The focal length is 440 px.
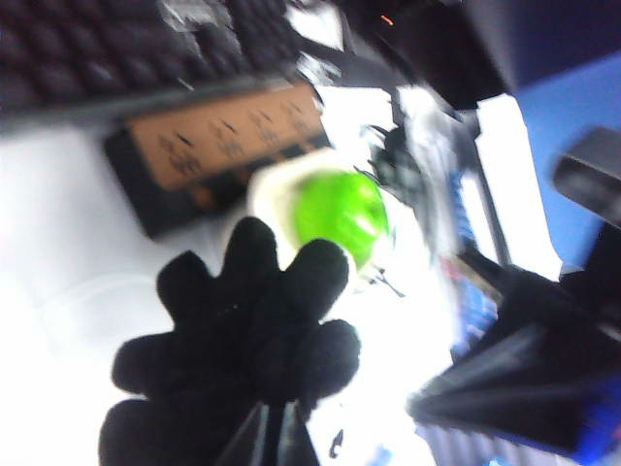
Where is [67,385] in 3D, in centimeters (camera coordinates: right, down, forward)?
(-12.6, 7.6, 22.1)

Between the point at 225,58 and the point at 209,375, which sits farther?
the point at 225,58

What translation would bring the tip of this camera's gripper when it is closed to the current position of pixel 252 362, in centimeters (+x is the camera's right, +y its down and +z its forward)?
(-0.8, -0.5, 1.8)

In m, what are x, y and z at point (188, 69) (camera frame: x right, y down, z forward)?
(-0.082, -0.104, 0.280)

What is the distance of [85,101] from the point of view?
22.5 centimetres

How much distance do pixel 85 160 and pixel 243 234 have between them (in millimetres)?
157

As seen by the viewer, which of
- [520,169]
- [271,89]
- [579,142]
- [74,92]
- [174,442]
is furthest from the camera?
[520,169]

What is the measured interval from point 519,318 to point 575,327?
0.90 inches

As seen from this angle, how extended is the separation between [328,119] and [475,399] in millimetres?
366

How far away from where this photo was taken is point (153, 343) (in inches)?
5.12

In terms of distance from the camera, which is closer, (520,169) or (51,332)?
(51,332)

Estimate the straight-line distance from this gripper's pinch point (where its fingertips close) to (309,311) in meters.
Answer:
0.030

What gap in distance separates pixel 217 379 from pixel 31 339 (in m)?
0.150

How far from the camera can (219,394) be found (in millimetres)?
111

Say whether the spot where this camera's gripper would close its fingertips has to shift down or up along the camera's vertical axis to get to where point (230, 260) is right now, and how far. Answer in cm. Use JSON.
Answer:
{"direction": "up", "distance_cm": 3.0}

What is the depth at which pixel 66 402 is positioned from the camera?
0.220 meters

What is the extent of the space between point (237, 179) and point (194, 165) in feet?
0.112

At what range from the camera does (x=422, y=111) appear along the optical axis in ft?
2.305

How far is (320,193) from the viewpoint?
36.3 cm

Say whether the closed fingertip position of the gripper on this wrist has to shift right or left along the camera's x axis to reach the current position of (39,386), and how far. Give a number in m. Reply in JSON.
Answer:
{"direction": "left", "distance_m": 0.124}

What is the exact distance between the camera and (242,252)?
0.141 m

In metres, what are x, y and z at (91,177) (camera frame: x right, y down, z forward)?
(-0.130, -0.033, 0.253)

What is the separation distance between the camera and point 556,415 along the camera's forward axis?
0.616 feet

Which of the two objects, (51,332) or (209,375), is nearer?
(209,375)

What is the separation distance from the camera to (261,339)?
115 millimetres

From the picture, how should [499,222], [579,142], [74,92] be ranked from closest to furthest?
1. [579,142]
2. [74,92]
3. [499,222]

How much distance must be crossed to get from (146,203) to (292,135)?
0.142 metres
